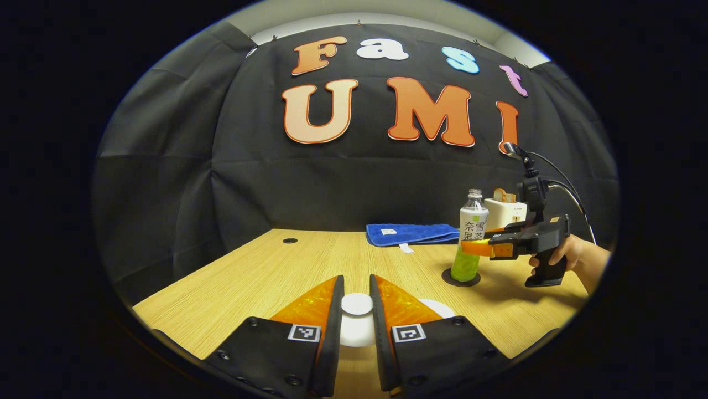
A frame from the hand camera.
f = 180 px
Say the depth of the white teacup lid seen at x=357, y=304. I need it in meters. No need to be exact. Format: JSON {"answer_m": 0.10}
Let me know the depth of point x=485, y=106. I need it in meters. No need to be exact. Format: JSON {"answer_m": 0.52}
Distance of point x=377, y=119 from the lens (meters)? No need to be exact. Format: JSON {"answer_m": 0.60}
What's the camera's distance to point x=243, y=266 (meters)? No need to be exact. Format: JSON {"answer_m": 0.39}
